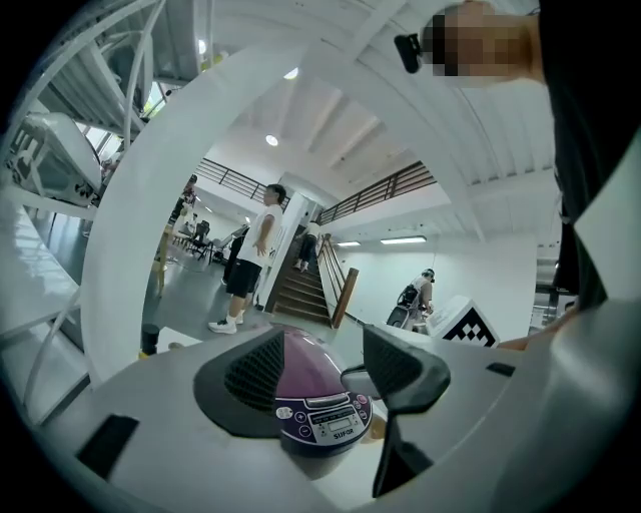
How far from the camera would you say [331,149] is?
6008 millimetres

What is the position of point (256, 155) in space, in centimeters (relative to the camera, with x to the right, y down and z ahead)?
(-299.8, -442.0, 571.8)

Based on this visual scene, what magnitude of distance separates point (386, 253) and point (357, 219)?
52.04 inches

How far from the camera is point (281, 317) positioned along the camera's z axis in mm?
2382

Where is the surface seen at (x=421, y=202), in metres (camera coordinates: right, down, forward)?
(1.570, -0.834, 2.123)

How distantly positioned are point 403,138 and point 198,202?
754.5 centimetres

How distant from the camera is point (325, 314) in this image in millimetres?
3086

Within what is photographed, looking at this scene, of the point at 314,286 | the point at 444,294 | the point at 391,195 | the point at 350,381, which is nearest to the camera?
the point at 350,381

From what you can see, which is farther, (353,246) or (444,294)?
(353,246)

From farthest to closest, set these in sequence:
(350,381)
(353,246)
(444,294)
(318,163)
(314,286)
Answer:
(318,163) → (353,246) → (314,286) → (444,294) → (350,381)

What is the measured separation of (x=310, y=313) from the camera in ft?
9.36

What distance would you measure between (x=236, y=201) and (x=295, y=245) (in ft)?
15.41

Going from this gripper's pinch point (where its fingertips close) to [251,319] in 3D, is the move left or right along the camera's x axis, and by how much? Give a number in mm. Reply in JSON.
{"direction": "left", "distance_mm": 991}

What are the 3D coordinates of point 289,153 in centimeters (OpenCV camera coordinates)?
(-161.7, -479.7, 631.1)

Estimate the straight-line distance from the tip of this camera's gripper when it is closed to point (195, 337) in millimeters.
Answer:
1632

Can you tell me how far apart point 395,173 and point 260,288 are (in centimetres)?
387.2

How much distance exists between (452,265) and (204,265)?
5909 mm

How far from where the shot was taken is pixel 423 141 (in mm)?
1145

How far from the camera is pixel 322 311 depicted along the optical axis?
122.52 inches

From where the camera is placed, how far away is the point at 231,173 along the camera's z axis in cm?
537.5

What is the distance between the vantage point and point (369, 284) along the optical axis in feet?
13.93

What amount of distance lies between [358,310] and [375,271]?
1246 mm

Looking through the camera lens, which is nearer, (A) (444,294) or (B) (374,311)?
(A) (444,294)

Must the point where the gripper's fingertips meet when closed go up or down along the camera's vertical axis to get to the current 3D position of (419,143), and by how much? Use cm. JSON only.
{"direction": "up", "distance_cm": 116.8}

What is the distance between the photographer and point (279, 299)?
108.10 inches

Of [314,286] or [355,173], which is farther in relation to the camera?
[355,173]

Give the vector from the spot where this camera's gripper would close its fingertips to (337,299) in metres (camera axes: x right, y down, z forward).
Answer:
(0.279, 0.928, 3.107)
